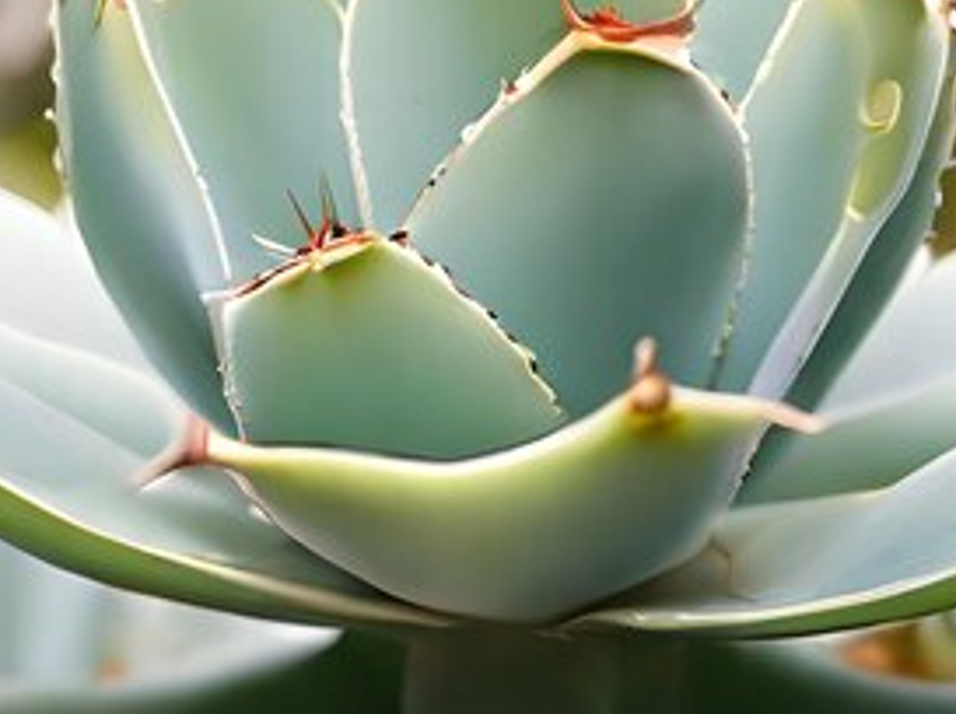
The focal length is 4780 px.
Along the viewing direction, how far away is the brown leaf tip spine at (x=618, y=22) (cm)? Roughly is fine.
46
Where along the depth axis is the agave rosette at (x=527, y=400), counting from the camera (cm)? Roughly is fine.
48
